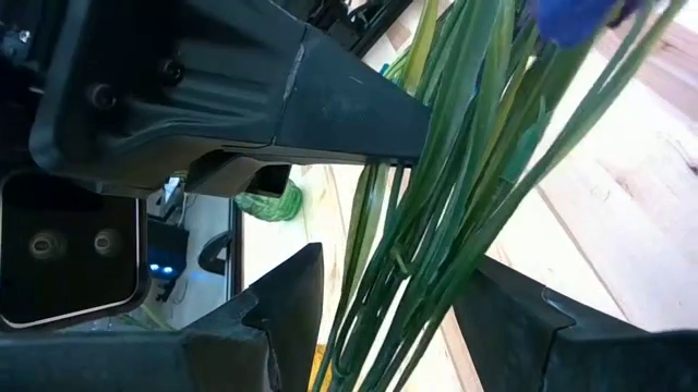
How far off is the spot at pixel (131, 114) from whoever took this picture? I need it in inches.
approx. 3.2 inches
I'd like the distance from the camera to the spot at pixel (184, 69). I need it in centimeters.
approx. 8.9 centimeters
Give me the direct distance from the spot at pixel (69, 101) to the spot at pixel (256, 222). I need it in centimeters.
approx. 55.8 centimeters
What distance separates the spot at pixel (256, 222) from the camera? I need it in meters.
approx. 0.614 meters
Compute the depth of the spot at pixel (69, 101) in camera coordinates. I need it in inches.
approx. 2.7 inches
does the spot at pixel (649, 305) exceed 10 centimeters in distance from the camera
yep
